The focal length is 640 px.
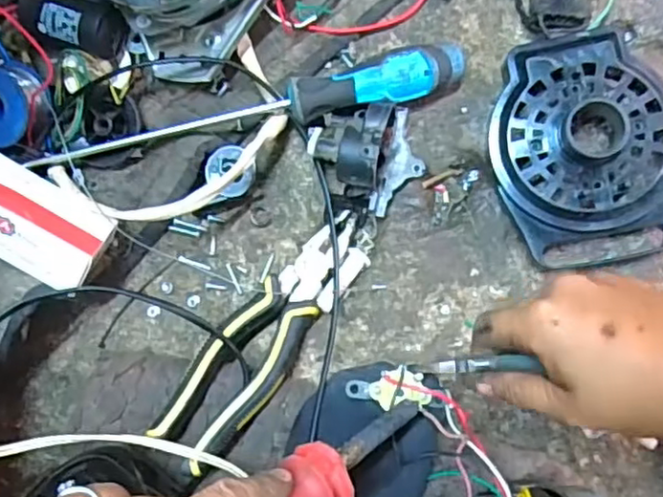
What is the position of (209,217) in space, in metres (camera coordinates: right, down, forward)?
(-0.085, -0.022, 0.449)

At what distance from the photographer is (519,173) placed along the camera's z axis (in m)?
0.403

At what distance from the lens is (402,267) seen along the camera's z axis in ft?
1.420

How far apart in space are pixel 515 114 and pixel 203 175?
205mm

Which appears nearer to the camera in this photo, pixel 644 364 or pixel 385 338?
pixel 644 364

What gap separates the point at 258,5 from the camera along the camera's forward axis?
400 mm

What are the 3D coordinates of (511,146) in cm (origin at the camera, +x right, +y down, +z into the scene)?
(11.1, -6.3, 40.4)

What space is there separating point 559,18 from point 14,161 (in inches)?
14.46

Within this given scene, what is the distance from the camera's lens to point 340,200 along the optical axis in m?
0.443

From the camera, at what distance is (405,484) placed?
365 millimetres

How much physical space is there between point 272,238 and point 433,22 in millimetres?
182

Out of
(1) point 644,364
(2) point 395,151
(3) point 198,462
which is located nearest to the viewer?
(1) point 644,364

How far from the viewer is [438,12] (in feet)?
1.428

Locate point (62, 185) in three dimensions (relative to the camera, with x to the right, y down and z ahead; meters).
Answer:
(-0.177, -0.041, 0.415)

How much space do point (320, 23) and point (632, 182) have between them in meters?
0.221

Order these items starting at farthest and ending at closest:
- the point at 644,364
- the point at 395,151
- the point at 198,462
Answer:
1. the point at 395,151
2. the point at 198,462
3. the point at 644,364

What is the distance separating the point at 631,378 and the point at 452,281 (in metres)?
0.158

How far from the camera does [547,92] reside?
40.2 cm

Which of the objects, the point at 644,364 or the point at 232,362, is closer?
the point at 644,364

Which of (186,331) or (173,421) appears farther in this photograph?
(186,331)

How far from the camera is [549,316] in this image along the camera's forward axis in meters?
0.305

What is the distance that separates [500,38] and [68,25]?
0.922ft

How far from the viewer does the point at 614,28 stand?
1.357 ft
